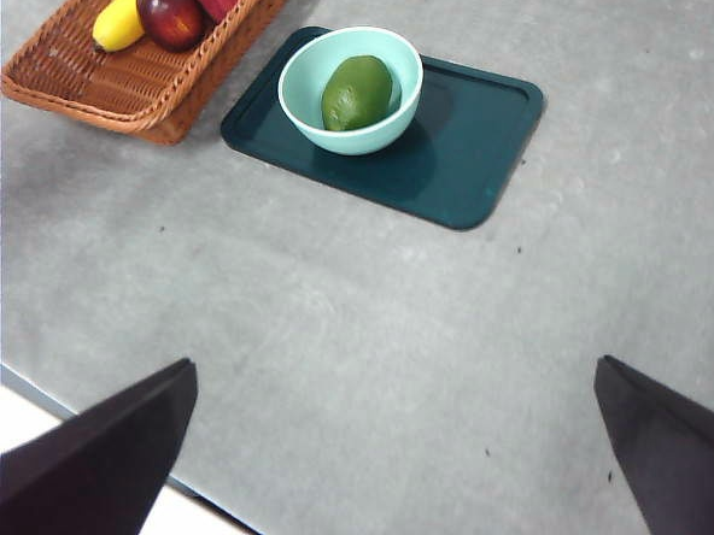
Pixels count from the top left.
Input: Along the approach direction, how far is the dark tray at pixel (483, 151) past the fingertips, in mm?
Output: approximately 353 mm
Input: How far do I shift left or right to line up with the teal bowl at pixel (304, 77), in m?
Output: 0.078 m to the left
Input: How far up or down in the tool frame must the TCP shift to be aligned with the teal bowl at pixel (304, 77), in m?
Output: 0.037 m up
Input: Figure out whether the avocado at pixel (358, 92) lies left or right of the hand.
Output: left
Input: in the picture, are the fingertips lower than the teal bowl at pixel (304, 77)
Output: yes
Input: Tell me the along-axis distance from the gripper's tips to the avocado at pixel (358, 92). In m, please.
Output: approximately 0.353 m
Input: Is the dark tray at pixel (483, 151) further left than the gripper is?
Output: no
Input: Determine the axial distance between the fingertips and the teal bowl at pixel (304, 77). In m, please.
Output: approximately 0.380 m
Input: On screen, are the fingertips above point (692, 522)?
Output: yes
